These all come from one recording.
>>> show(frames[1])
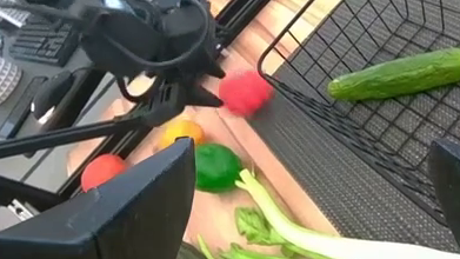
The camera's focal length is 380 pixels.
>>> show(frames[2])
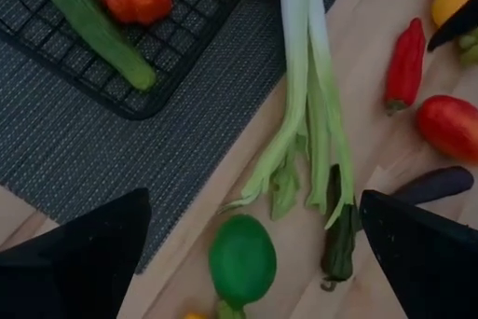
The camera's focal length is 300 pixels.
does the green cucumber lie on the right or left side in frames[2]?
left

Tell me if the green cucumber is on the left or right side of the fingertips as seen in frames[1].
right

